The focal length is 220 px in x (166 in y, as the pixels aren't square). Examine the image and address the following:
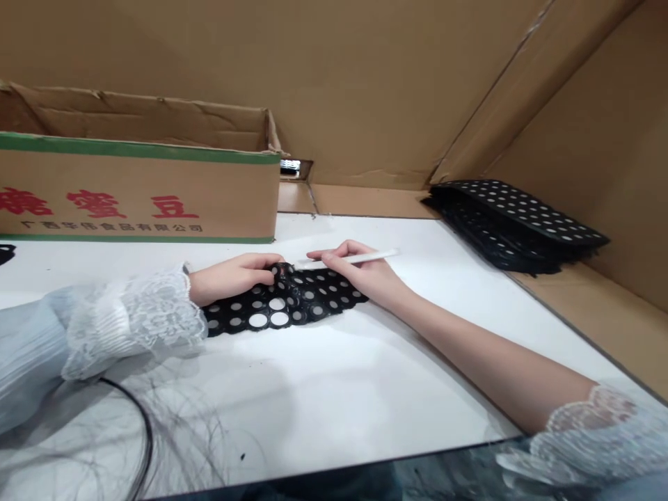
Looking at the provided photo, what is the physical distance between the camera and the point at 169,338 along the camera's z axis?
14.5cm

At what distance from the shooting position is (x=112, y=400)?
0.453ft

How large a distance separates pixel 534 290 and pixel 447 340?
239 mm

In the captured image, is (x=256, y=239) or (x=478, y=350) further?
(x=256, y=239)

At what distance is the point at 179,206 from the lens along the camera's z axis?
0.237m

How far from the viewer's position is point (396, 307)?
0.742ft

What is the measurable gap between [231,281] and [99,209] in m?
0.210

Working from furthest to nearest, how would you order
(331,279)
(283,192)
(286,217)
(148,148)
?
1. (283,192)
2. (286,217)
3. (331,279)
4. (148,148)

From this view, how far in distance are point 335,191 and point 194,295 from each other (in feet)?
1.470

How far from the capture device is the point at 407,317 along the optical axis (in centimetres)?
22.6

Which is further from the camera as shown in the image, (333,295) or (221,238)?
(221,238)

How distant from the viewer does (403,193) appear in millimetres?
598

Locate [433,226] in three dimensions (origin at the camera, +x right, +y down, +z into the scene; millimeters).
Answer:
(193, -64, 475)

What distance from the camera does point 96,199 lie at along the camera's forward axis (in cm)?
20.9

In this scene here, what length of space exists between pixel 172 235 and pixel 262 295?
16.7 centimetres

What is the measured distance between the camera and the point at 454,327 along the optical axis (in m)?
0.217

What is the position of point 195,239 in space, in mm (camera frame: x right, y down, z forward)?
(-195, -21, 282)

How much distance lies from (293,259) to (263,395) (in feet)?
0.664

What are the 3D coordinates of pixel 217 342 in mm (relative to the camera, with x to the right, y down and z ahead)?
(-112, 117, 193)

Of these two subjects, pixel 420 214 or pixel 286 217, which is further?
pixel 420 214

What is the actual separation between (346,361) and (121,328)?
188 millimetres

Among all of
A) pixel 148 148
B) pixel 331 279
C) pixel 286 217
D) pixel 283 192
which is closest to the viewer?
pixel 148 148

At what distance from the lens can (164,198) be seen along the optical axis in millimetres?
226
